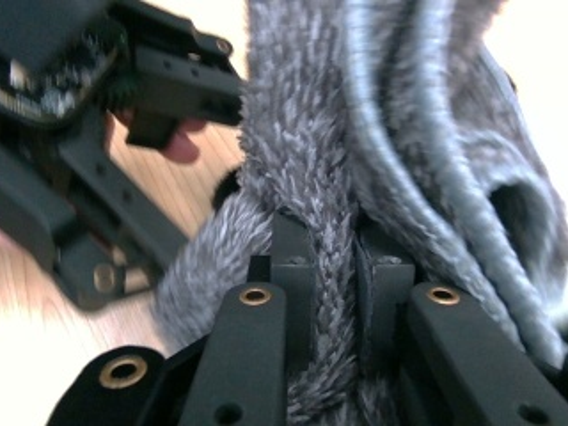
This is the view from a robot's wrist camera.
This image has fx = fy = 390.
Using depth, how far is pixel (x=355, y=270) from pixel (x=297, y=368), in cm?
2.4cm or so.
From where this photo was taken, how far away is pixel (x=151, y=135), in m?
0.172m.
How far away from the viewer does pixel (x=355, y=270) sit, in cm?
It's roughly 8.4cm from the lens.
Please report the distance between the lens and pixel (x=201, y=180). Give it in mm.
The camera is 226mm from pixel (x=201, y=180).
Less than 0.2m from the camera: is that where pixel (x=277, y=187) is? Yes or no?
Yes
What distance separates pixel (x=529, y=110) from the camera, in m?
0.224m.
